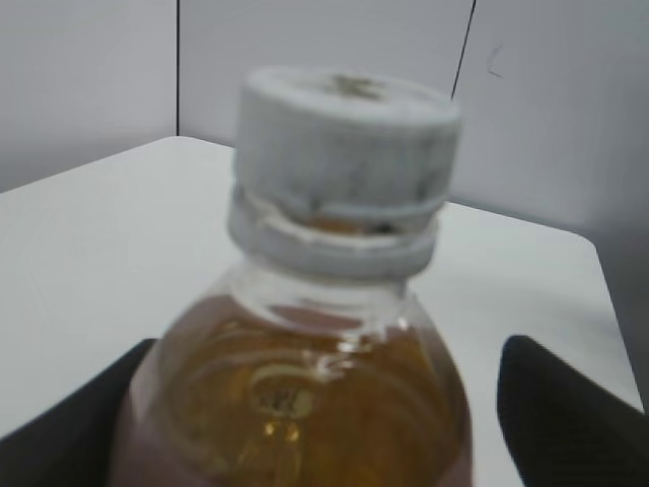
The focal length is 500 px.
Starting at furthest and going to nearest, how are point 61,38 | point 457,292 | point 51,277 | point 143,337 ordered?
1. point 61,38
2. point 457,292
3. point 51,277
4. point 143,337

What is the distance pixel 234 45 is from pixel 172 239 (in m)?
0.332

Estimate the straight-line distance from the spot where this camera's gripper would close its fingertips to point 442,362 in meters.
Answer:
0.251

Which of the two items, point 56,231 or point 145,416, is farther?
point 56,231

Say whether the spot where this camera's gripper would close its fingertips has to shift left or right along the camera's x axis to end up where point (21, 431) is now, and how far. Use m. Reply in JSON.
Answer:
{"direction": "left", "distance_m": 0.051}

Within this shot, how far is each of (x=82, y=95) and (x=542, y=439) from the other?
63.9 cm

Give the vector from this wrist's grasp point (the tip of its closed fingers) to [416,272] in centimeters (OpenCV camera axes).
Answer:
(8.0, 0.6, 33.0)

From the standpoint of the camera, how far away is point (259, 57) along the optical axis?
2.170ft

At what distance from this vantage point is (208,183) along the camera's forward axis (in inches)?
22.88

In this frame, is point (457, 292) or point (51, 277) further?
point (457, 292)

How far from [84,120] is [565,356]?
58.1cm

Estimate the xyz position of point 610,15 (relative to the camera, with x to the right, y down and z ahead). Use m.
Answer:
(0.295, -0.217, 0.517)

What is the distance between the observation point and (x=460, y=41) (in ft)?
1.880

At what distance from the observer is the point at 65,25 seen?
1.840ft

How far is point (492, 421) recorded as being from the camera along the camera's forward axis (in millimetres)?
308

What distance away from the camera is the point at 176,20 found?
68.6 centimetres

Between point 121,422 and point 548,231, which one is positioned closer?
point 121,422

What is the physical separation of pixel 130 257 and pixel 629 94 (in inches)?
20.82

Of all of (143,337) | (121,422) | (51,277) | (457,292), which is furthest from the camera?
(457,292)

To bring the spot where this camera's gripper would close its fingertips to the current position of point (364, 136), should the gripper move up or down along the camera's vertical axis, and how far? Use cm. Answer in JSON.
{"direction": "up", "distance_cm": 14.4}

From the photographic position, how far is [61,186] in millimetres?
521

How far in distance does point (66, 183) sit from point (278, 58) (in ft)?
0.987

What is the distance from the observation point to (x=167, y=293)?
14.93 inches

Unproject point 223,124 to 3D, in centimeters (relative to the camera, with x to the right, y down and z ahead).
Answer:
(-14.4, -14.7, 71.6)

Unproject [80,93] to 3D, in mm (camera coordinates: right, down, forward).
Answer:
(-293, -159, 604)

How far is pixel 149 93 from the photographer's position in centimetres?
68.7

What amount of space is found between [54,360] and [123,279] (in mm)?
94
